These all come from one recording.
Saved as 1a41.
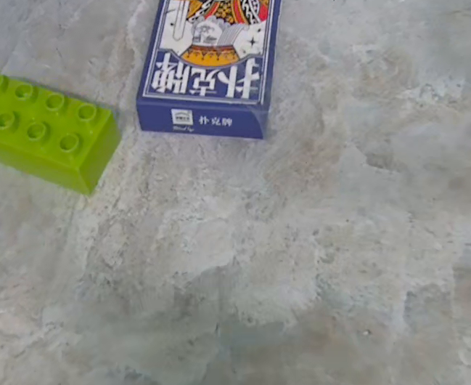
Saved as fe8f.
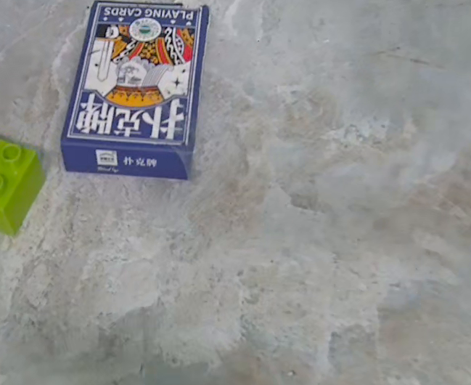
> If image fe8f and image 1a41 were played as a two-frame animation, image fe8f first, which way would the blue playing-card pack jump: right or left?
right
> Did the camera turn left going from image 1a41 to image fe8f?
no
